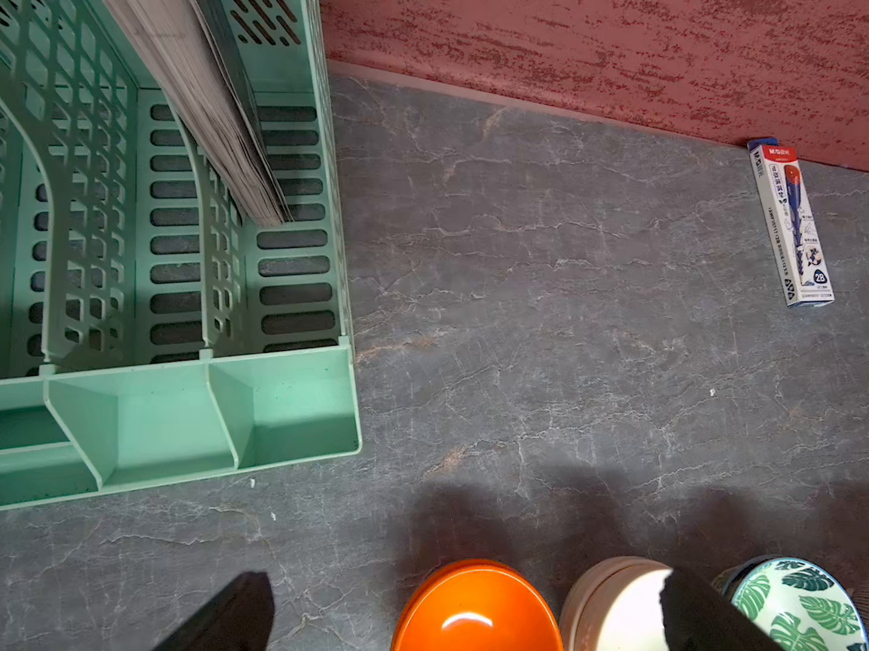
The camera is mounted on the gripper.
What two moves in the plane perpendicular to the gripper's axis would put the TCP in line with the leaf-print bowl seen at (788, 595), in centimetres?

right by 27.1 cm, then down by 23.1 cm

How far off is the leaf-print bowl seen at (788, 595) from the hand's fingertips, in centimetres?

38.8 cm

